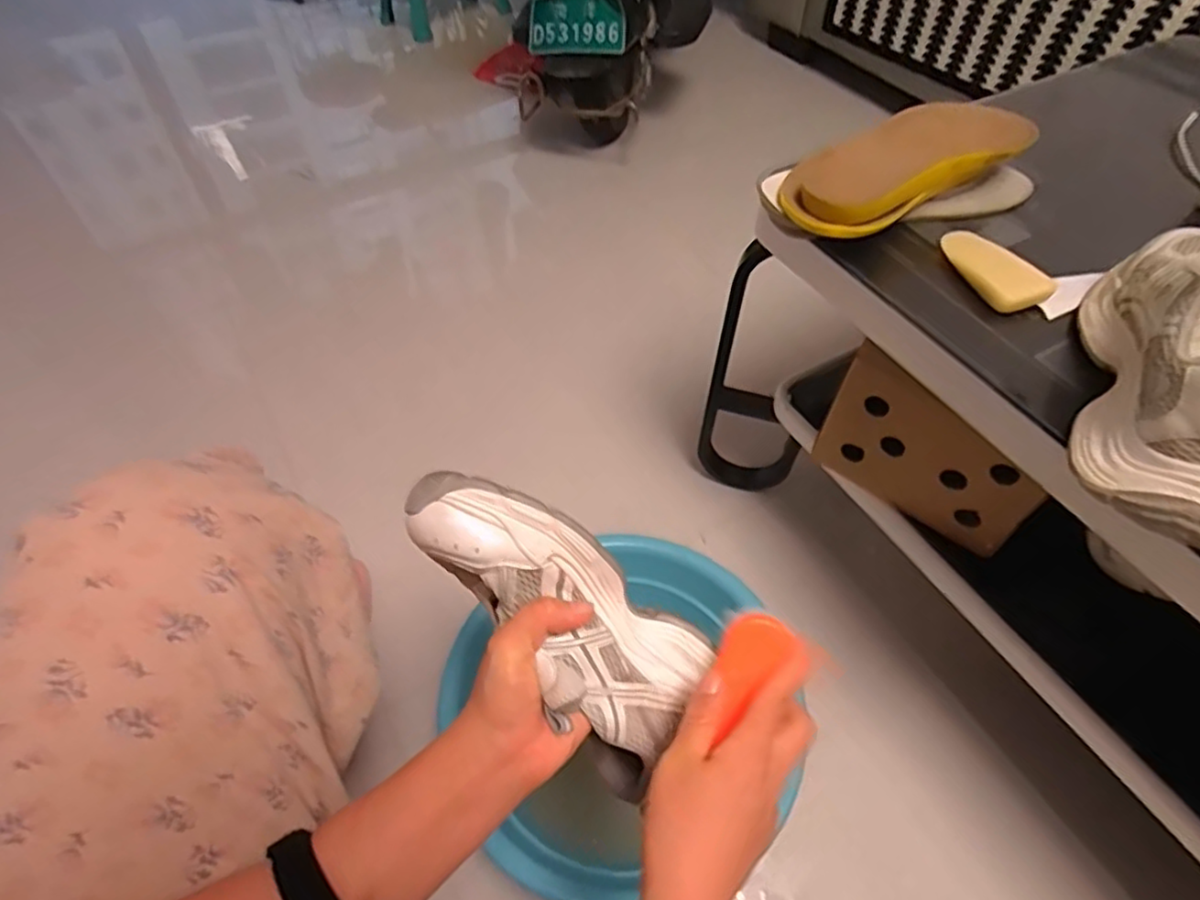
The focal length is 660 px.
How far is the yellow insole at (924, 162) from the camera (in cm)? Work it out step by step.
Opposite edges: (791, 223), (1013, 112)
Actual span ≈ 20.4 cm
Span in the image = √((1013 - 791)² + (223 - 112)²) = 248 px
Distance from the camera = focal length · actual span / span in the image = 660 · 20.4 / 248 = 54.3 cm
